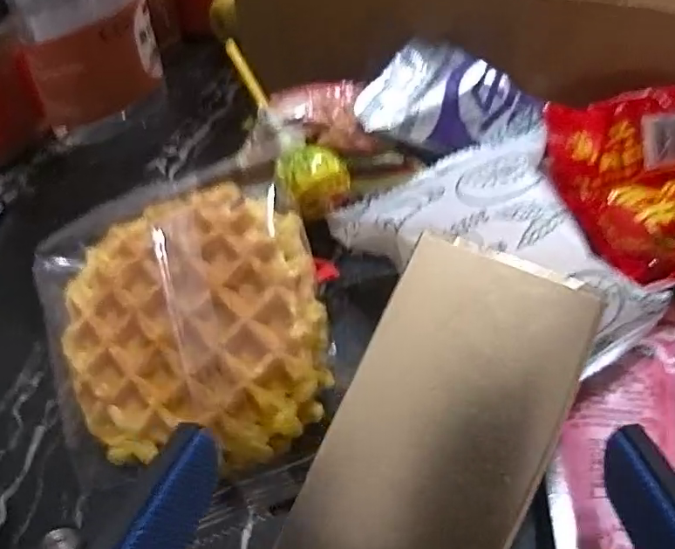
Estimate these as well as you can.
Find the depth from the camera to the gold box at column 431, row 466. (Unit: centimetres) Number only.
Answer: 10.1
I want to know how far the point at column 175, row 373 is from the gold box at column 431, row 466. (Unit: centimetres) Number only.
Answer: 8.0
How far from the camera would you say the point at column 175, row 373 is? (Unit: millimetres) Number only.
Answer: 146
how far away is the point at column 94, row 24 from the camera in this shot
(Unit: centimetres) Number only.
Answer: 24.8
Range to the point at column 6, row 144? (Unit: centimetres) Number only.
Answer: 28.4
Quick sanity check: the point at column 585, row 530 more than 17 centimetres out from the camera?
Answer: no
